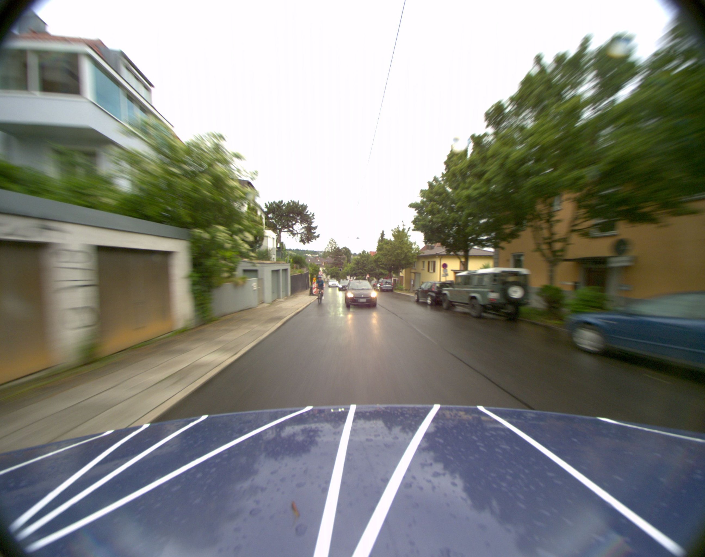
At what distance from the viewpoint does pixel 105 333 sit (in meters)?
4.88

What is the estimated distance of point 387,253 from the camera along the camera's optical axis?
32.8 m

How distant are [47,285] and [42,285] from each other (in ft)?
0.15

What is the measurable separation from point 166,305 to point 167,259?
3.96 feet

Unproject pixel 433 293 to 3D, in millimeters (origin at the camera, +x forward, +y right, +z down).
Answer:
(14765, 4744, 726)

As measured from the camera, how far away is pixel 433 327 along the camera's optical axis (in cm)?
819

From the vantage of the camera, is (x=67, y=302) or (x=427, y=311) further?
(x=427, y=311)

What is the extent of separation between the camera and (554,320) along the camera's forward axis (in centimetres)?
914

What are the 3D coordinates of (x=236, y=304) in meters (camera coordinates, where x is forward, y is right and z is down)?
(10.55, -4.99, 1.00)

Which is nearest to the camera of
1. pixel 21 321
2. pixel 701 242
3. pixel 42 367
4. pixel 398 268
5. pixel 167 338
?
pixel 21 321

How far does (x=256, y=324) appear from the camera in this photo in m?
8.70

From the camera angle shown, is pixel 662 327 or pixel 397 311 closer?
pixel 662 327

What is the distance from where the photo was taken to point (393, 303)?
16645 mm

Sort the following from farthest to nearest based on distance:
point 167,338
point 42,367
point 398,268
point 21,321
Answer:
point 398,268 > point 167,338 > point 42,367 > point 21,321

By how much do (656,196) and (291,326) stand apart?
35.3 feet

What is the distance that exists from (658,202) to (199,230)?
41.2 feet

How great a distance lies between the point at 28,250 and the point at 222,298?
19.0 feet

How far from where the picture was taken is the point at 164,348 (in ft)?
19.3

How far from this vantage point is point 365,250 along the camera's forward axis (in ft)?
201

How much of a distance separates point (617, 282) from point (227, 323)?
1567 centimetres

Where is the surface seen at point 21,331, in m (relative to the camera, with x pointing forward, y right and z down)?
(3.62, -4.86, 0.74)

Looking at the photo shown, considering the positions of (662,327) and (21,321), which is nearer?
(21,321)

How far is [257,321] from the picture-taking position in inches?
363
